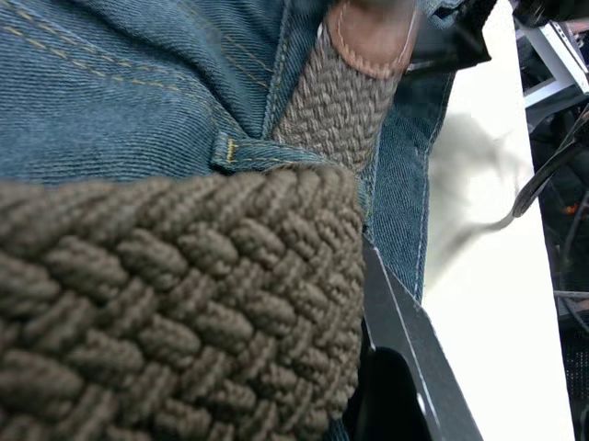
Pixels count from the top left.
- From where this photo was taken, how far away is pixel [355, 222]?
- 6.3 cm
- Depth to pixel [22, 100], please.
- 7.8 cm
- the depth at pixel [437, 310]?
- 15.4 cm
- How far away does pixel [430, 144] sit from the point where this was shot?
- 17.3 cm
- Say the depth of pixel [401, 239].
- 12.9 cm
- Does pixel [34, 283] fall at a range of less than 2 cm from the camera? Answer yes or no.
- no
